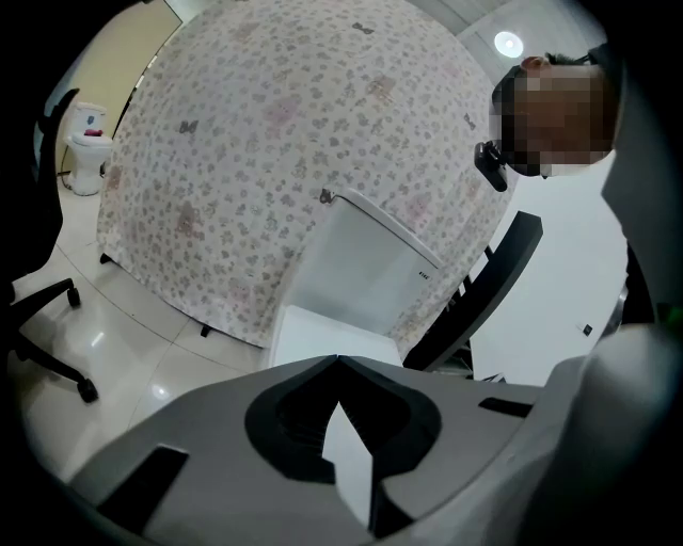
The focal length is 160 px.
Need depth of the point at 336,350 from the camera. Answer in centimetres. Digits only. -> 33.1
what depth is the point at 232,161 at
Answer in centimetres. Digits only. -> 40.3
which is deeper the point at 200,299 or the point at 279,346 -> point at 200,299
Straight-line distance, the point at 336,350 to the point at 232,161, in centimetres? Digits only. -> 63.5
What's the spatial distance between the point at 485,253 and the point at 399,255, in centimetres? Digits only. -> 84.9
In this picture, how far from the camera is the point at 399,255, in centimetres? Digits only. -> 38.0
